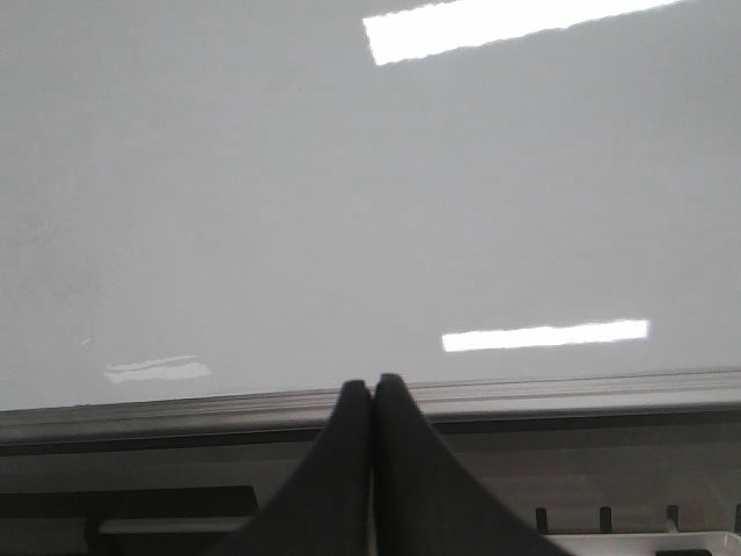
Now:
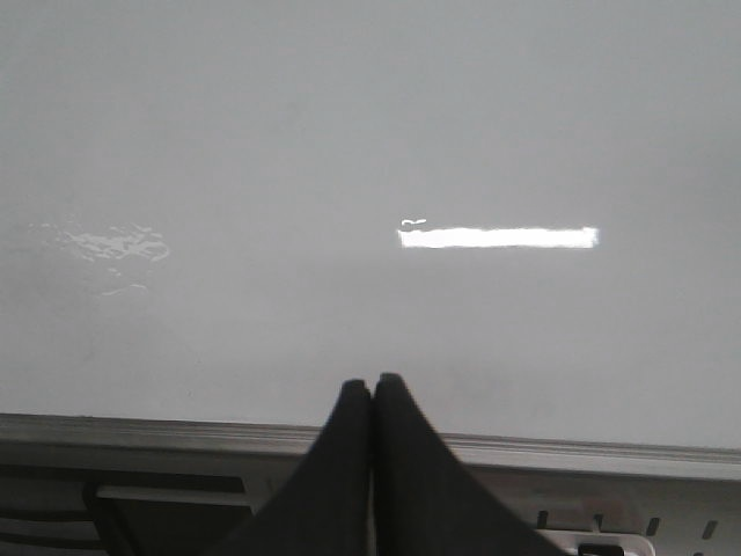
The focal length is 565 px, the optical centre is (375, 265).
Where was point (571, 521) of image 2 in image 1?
[640, 520]
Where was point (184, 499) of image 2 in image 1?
[193, 529]
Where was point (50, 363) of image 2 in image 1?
[50, 351]
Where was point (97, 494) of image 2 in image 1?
[100, 529]
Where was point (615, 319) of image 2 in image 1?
[643, 231]
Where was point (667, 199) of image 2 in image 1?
[676, 102]
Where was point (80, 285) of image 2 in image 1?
[85, 268]
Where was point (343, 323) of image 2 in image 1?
[349, 273]
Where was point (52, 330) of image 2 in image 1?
[55, 317]
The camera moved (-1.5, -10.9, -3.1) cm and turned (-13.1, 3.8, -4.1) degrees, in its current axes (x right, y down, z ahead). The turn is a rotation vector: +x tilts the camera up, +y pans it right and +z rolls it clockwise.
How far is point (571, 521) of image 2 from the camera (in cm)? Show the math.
In image 1: (640, 520)
Lens distortion: small
Corrected for the turn = (640, 520) rotated by (13.1, -3.8, 4.1) degrees = (566, 387)
Disparity in y = 387 - 521 = -134 px
Pixels from centre = 387 - 265 = 122 px
Depth = (focal length * move down - pixels from centre * move ahead) / disparity = (565 * (-10.9) - 122 * (-3.1)) / (-134) = (-6158.5 - (-378.2)) / (-134) = -5780.3 / (-134) = 43.1 cm
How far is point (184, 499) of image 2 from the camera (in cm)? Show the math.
In image 1: (193, 529)
Lens distortion: small
Corrected for the turn = (193, 529) rotated by (13.1, -3.8, 4.1) degrees = (152, 375)
Disparity in y = 375 - 499 = -124 px
Pixels from centre = 375 - 265 = 110 px
Depth = (focal length * move down - pixels from centre * move ahead) / disparity = (565 * (-10.9) - 110 * (-3.1)) / (-124) = (-6158.5 - (-341)) / (-124) = -5817.5 / (-124) = 46.9 cm
